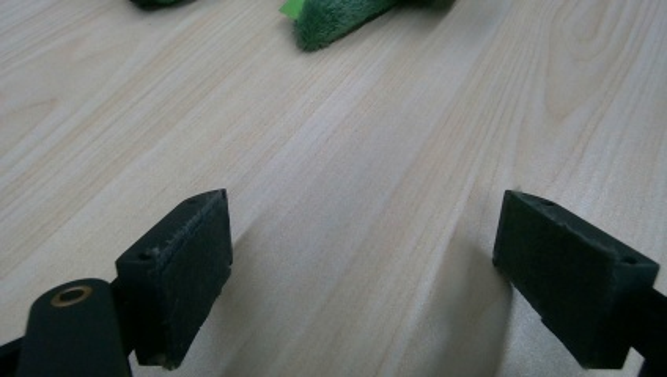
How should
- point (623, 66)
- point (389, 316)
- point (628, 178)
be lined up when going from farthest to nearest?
point (623, 66)
point (628, 178)
point (389, 316)

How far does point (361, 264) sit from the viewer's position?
0.10m

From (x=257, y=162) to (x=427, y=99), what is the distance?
7.0 cm

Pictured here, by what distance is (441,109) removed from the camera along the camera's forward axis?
0.13m

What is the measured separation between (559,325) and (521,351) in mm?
28

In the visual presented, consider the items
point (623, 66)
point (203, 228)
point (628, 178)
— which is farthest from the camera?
point (623, 66)

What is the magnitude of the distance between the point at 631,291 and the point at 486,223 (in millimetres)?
52

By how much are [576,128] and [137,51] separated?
0.18 meters

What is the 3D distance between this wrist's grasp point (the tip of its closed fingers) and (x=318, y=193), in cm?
1.6

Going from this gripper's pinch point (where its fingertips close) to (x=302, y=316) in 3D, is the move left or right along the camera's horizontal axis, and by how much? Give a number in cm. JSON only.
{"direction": "left", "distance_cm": 1.8}

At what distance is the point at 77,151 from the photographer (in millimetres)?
122

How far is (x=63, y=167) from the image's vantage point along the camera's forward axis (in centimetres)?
11.9

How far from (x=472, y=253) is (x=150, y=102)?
12.9 cm

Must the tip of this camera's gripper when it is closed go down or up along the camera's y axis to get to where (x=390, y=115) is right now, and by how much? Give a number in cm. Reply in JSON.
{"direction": "up", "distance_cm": 3.5}

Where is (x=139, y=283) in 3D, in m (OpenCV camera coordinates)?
(-0.033, 0.016, 0.058)

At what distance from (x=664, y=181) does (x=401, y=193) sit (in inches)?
3.57

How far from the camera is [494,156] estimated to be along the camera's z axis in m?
0.12

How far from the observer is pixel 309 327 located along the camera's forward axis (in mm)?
94

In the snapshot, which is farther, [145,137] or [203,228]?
[145,137]

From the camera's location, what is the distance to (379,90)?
0.445 feet

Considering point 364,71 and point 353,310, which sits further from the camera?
point 364,71

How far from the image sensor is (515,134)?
125 millimetres

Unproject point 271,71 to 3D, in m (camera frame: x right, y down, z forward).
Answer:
(-0.026, -0.049, 0.141)

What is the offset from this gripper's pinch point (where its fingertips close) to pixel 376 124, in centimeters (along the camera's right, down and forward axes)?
(0.6, -3.1, 1.4)

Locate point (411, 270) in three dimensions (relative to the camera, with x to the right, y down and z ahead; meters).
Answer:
(0.023, 0.025, 0.102)

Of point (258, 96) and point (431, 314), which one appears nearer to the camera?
point (431, 314)

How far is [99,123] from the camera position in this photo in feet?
0.42
